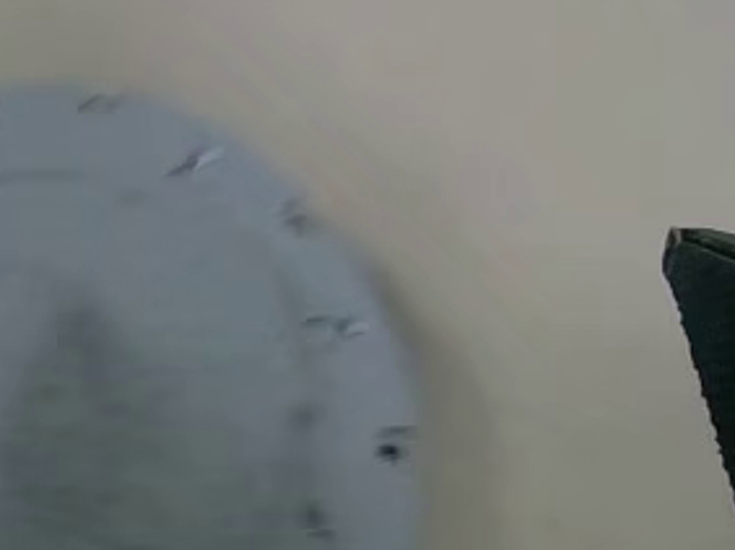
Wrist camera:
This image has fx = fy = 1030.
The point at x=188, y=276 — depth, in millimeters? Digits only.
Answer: 134
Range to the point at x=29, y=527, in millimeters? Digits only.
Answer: 117
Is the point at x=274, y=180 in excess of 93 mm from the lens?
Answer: Yes
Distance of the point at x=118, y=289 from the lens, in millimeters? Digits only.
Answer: 131
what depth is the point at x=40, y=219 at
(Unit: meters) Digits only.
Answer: 0.133
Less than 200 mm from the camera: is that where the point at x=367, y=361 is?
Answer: Yes
